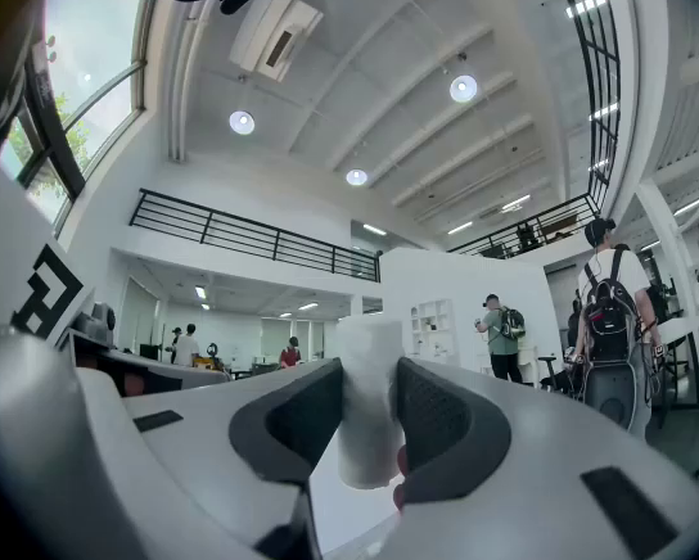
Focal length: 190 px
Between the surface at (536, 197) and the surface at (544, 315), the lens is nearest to the surface at (544, 315).
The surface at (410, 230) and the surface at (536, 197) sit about 17.5 ft from each other.
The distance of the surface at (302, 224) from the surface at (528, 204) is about 27.4 ft.
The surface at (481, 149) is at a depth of 13.3 ft.
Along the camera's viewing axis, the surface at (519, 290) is 8.7 ft out.
